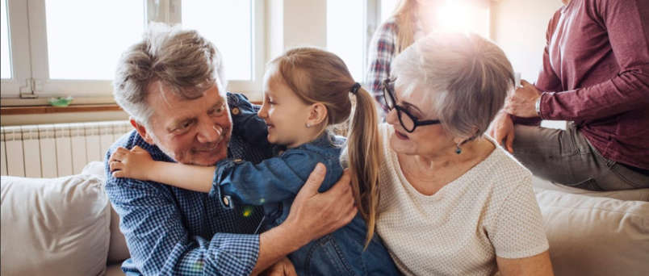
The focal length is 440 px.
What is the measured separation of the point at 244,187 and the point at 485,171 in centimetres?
63

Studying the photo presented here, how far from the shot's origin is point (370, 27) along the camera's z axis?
5047 millimetres

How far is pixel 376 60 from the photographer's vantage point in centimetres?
238

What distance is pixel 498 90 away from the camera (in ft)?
3.62

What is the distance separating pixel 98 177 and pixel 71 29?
5.70 feet

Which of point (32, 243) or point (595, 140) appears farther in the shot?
point (595, 140)

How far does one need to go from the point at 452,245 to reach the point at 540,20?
482cm

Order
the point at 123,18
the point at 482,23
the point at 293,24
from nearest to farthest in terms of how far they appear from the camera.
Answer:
the point at 123,18
the point at 293,24
the point at 482,23

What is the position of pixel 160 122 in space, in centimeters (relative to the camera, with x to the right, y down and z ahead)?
(-44, -4, 116)

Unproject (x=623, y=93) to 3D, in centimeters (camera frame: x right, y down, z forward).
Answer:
(105, -16, 154)

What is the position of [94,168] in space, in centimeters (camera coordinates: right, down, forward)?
(-95, 12, 179)

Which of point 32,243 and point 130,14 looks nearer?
point 32,243

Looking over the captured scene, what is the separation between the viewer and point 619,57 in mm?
1556

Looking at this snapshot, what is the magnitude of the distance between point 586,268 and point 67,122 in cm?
292

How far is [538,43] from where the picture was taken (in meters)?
5.14

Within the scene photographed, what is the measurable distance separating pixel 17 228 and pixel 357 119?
3.81 ft

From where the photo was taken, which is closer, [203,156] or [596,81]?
[203,156]

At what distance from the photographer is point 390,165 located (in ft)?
4.37

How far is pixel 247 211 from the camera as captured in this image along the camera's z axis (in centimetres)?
133

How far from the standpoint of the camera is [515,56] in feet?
17.8

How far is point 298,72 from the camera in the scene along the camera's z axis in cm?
128

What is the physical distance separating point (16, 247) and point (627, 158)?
214 centimetres

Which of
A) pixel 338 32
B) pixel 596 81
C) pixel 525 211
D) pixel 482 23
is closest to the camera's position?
pixel 525 211
